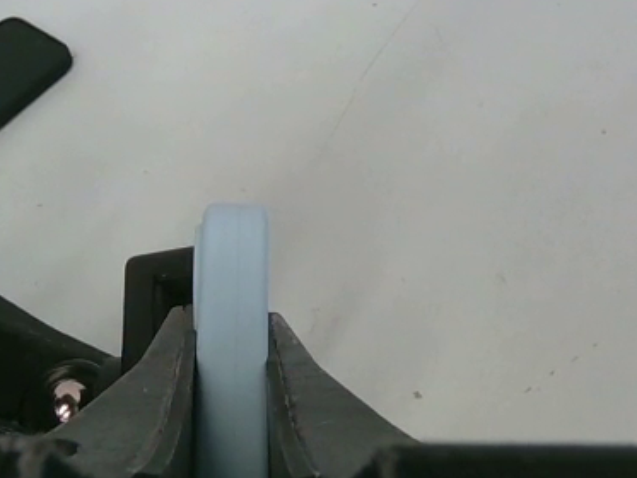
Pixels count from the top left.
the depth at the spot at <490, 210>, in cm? 41.6 cm
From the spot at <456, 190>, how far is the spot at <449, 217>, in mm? 21 mm
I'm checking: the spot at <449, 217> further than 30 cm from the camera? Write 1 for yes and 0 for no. 1
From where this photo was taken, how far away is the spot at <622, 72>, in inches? 18.7 in
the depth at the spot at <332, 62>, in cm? 48.1 cm
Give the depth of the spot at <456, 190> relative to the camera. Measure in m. 0.423 m
